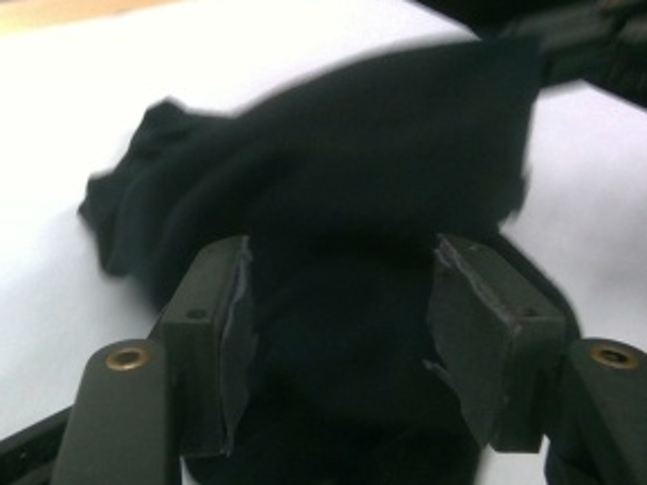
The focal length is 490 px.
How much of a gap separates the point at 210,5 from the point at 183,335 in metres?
0.41

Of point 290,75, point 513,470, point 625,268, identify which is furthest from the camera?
point 290,75

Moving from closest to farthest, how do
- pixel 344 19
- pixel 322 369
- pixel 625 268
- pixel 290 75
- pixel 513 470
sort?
pixel 322 369 < pixel 513 470 < pixel 625 268 < pixel 290 75 < pixel 344 19

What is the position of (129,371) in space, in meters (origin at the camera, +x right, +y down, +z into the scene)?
(-0.027, 0.018, 0.065)

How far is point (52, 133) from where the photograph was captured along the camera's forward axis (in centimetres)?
26.1

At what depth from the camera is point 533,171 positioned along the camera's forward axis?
1.094ft

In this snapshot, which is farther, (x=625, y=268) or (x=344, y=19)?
(x=344, y=19)

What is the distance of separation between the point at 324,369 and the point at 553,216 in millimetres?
209

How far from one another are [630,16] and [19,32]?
401mm

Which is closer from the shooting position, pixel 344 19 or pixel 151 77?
pixel 151 77

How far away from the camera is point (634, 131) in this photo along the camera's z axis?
0.40 metres

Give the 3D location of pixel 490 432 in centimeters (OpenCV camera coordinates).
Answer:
(2.6, 2.9, 7.6)

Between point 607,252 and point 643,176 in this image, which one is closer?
point 607,252

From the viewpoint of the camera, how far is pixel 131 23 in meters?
0.36

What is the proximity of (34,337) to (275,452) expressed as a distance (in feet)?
0.34

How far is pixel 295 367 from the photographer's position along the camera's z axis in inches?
6.29

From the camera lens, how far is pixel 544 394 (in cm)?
7.3

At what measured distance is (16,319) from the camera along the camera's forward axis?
18.4 cm

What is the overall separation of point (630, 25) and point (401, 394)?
16.1cm

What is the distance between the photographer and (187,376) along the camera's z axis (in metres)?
0.07

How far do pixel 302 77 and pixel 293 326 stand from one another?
247 mm

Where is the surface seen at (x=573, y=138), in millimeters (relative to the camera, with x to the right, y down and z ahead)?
(187, -78, 376)

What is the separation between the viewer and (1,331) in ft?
0.59
